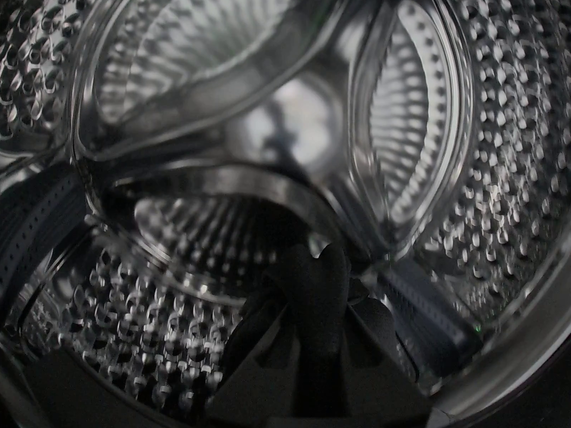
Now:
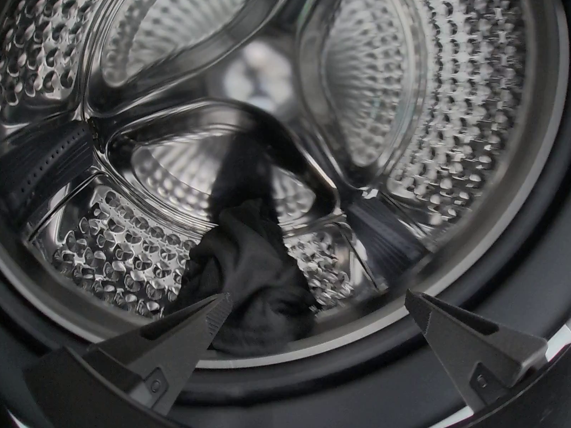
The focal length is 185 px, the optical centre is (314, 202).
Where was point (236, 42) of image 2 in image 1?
[267, 79]
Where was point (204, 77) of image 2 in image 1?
[224, 123]
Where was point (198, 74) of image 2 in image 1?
[221, 121]
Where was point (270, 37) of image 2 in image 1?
[312, 76]
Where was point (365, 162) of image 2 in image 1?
[403, 218]
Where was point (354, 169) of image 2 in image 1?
[391, 226]
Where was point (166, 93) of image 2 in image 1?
[175, 139]
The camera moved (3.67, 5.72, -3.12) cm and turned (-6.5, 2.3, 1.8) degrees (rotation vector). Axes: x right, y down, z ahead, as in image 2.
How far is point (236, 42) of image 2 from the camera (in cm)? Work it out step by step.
Match in image 1: (267, 79)
Lens distortion: too large to triangulate
Depth ~ 14.5 cm
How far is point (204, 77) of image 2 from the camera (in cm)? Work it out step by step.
Match in image 1: (224, 123)
Lens distortion: too large to triangulate
Depth ~ 15.9 cm
